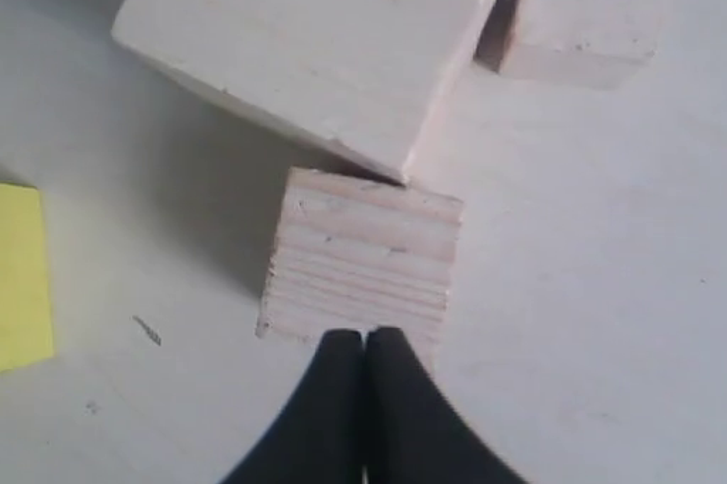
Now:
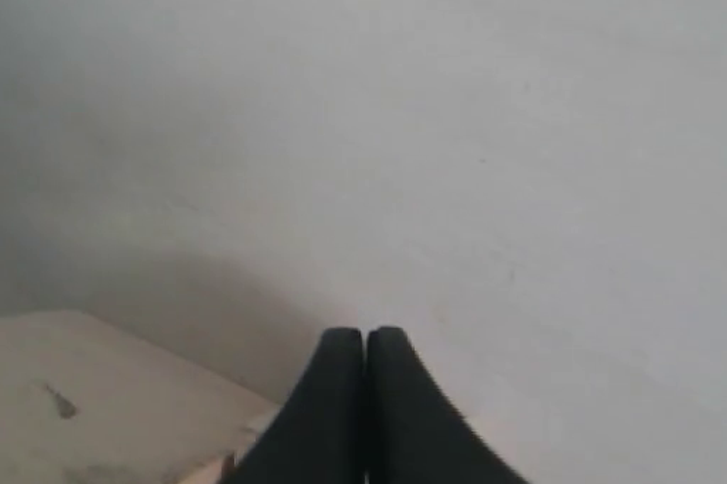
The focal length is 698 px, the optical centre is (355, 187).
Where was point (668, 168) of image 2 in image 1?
out of view
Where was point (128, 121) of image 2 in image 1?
out of view
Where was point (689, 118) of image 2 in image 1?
out of view
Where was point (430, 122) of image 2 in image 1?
out of view
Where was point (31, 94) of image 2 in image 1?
out of view
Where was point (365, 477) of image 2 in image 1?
on the gripper
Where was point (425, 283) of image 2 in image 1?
out of view
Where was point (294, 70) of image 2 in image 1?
out of view
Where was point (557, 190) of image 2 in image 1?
out of view
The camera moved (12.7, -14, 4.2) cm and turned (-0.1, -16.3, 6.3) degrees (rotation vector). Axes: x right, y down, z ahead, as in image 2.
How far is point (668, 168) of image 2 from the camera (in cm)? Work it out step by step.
Same point in image 1: out of view, so can't triangulate
Depth ≈ 15.3 cm
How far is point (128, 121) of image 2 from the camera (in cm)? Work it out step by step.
Same point in image 1: out of view, so can't triangulate
Depth ≈ 21.1 cm
